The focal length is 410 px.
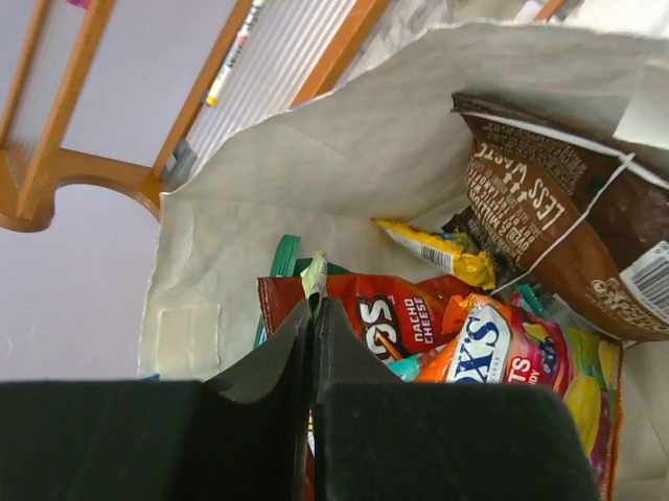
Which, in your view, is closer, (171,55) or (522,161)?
(522,161)

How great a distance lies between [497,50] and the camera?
0.476 feet

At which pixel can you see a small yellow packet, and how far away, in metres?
(439, 252), 0.344 metres

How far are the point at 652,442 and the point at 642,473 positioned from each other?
0.080 ft

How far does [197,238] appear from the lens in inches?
9.24

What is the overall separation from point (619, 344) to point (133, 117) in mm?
452

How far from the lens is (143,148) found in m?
0.418

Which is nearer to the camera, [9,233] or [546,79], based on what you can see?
[546,79]

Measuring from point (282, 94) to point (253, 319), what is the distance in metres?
0.183

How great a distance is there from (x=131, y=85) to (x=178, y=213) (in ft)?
0.740

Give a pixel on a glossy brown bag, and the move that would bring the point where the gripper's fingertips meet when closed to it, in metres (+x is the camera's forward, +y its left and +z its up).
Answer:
[554, 231], offset (0.077, -0.127, 0.032)

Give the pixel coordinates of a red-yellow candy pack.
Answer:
(502,346)

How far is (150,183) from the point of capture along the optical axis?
41.6cm

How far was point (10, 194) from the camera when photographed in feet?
0.958

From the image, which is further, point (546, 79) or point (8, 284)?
point (8, 284)

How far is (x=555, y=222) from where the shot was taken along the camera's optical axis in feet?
0.732

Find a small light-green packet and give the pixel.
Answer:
(312, 276)

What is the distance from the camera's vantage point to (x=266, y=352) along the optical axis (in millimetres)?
93

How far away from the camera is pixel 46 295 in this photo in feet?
1.510

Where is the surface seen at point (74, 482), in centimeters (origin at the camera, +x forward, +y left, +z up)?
(2.8, 1.8, -1.6)

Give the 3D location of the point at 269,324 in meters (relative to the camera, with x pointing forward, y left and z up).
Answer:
(0.249, 0.042, -0.041)
